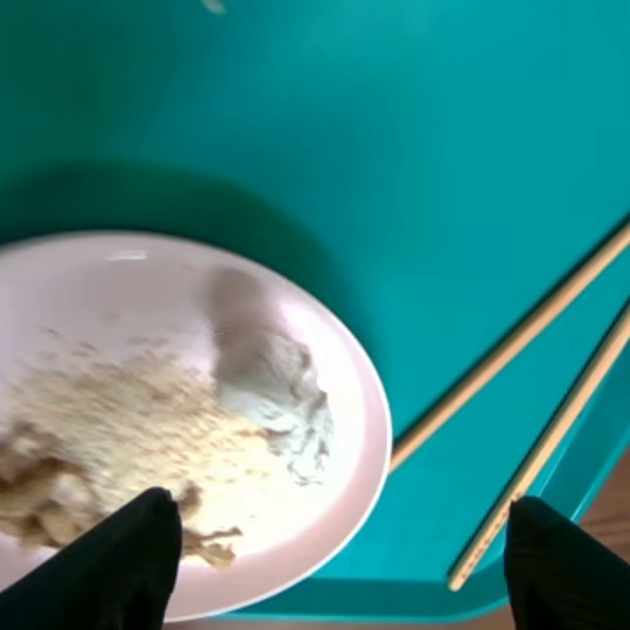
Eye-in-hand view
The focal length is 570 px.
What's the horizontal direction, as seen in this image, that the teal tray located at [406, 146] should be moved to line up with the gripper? left
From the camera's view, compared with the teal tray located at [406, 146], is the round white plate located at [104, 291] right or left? left
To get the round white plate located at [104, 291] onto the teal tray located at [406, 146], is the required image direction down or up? up
